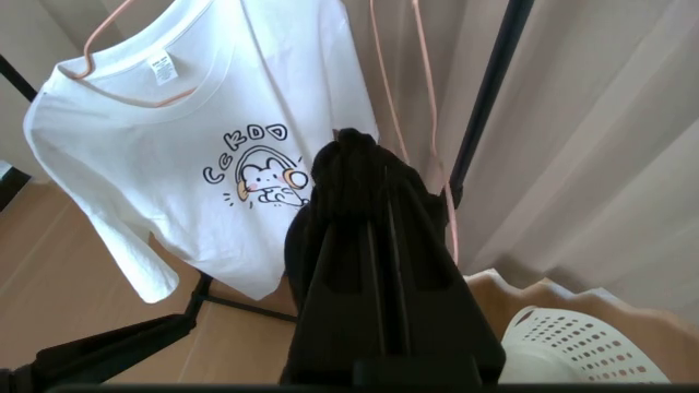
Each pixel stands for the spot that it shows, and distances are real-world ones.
Question: Say how far the spot at pixel column 486, row 294 is from the spot at pixel column 225, row 79. No need to be exact.
Answer: 1174 millimetres.

Question: Depth to the spot at pixel column 225, row 79, please. No need to be exact.
Answer: 490 millimetres.

Question: Estimate how far from the lens the spot at pixel column 55, row 263 is. No need to be exact.
Answer: 1435 millimetres.

Question: distance from camera to the spot at pixel column 486, row 294? No need to be exact.
Answer: 1300 millimetres.

Question: What's the length of the vector from the spot at pixel column 55, row 263 to the spot at pixel column 237, row 186? No need to be exact.
Answer: 1291 millimetres.

Question: Next, the distance between the spot at pixel column 368, row 59 and the spot at pixel column 300, row 66. No need to be exact.
Answer: 185 millimetres.

Question: Of the spot at pixel column 202, row 286 and the spot at pixel column 368, row 59, which has the smaller depth?
Answer: The spot at pixel column 368, row 59.

